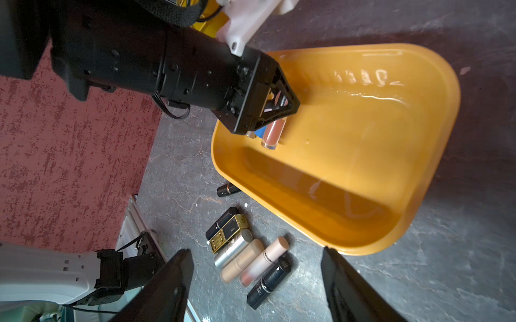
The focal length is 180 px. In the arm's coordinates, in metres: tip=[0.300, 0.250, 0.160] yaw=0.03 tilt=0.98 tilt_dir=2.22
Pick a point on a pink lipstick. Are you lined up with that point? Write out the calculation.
Pink lipstick: pixel (275, 132)
Where the gripper would land, going straight down: (318, 242)
Offset right in the image ≈ -0.068 m
Offset up in the image ≈ 0.126 m
Image right, in the arm's axes = (cos(yaw), sin(yaw)) = (cos(0.03), sin(0.03)) = (1.000, 0.030)
Image up, in the arm's axes = (-sin(yaw), cos(yaw)) = (-0.030, 1.000)
Move = offset right × image right + offset up × image up = -0.068 × (1.000, 0.030) + 0.126 × (-0.030, 1.000) = (-0.072, 0.124) m
New position = tip + move = (0.300, 0.250) + (-0.072, 0.124) = (0.228, 0.374) m
Distance to move = √((-0.072)² + 0.124²) = 0.143 m
Lined up (within 0.02 m)? 0.143 ≥ 0.02, so no
